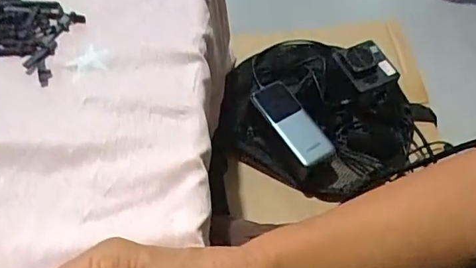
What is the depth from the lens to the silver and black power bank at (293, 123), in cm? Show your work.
Opposite edges: (262, 87), (322, 161)
Real size across the view: about 12.6 cm
Size in pixels = sqrt((322 - 262)^2 + (161 - 87)^2) = 95 px
Focal length: about 500 px
Depth = focal length * real size / size in pixels = 500 * 12.6 / 95 = 66.3 cm
